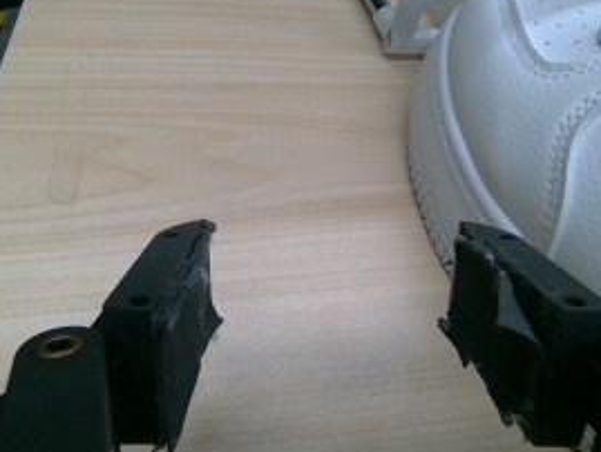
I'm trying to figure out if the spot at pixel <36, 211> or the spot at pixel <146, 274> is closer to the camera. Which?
the spot at pixel <146, 274>
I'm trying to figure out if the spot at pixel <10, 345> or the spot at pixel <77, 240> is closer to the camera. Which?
the spot at pixel <10, 345>
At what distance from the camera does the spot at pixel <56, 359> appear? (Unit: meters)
~0.062 m
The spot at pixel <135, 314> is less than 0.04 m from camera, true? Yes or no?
no
